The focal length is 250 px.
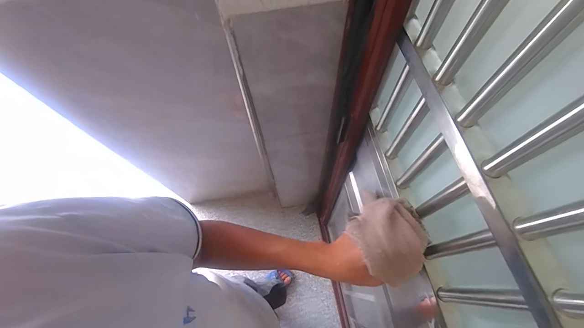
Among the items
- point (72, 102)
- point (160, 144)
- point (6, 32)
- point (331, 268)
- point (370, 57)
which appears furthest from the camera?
point (160, 144)

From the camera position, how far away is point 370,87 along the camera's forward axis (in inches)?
17.01

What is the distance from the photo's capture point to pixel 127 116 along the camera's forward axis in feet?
2.449

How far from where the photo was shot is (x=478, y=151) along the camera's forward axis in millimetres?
248

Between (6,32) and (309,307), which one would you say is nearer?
(6,32)

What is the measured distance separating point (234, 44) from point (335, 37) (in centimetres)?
18.5

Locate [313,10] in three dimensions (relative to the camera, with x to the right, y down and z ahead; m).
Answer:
(0.035, -0.251, 0.416)

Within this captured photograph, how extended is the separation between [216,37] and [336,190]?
0.584m

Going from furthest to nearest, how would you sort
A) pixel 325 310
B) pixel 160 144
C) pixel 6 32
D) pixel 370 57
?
pixel 325 310
pixel 160 144
pixel 6 32
pixel 370 57

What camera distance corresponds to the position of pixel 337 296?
1.254m

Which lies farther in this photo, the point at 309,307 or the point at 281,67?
the point at 309,307

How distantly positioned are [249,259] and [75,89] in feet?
1.995

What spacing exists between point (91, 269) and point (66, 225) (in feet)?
0.141

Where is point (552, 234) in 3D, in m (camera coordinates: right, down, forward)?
(0.200, 0.054, 0.196)

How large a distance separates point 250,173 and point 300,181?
236 millimetres

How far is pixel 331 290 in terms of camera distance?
127.3 cm

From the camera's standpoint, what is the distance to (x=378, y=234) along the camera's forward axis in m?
0.341

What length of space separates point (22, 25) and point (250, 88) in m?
0.406

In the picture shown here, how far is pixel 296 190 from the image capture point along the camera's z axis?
1237mm

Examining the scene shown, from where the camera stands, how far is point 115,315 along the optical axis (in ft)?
0.604

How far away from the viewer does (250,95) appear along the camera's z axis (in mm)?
570

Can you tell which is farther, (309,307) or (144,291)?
(309,307)

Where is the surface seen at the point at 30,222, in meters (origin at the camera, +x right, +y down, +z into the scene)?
(-0.187, 0.042, 0.183)
